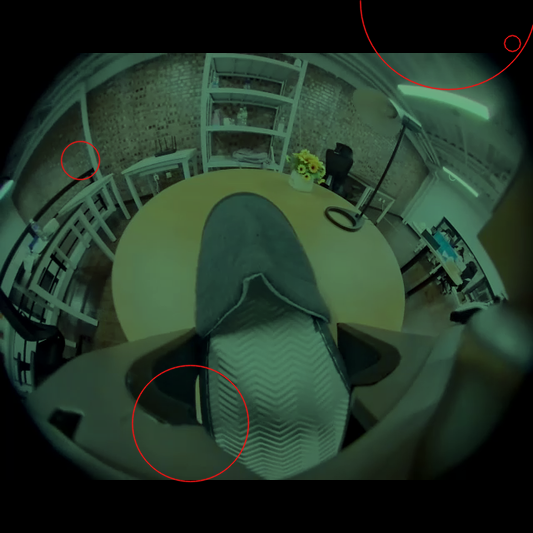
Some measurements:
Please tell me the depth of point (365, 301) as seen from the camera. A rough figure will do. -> 26 cm.
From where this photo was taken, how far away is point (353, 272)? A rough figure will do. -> 31 cm.
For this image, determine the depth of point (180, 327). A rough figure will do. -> 18 cm.
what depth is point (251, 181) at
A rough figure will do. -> 54 cm.
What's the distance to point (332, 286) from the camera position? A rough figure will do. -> 27 cm.
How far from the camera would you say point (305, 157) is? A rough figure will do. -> 46 cm.
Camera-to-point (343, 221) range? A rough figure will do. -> 46 cm.
